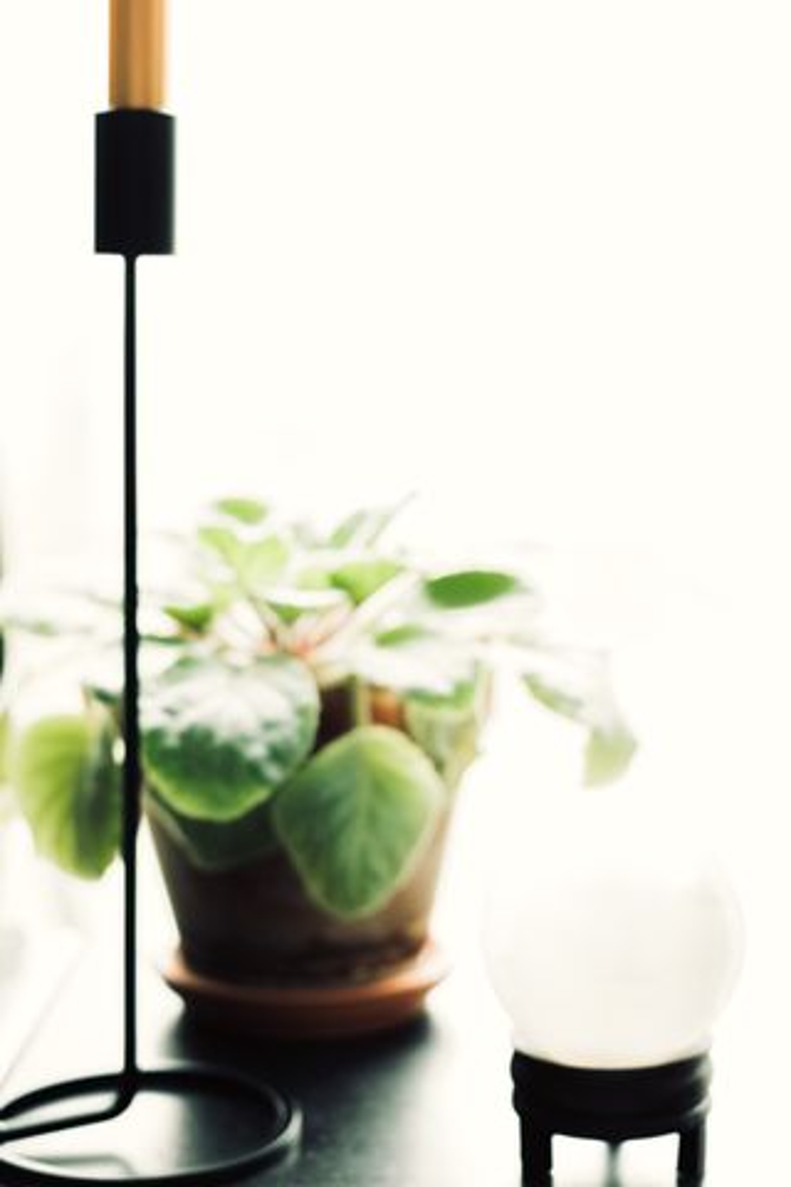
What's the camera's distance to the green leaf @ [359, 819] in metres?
Around 0.98 meters
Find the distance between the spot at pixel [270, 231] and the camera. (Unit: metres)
Around 1.24 meters
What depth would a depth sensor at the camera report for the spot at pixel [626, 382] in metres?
Around 1.22 meters
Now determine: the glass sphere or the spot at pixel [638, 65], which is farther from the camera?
The spot at pixel [638, 65]
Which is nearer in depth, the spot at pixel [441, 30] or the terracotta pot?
The terracotta pot
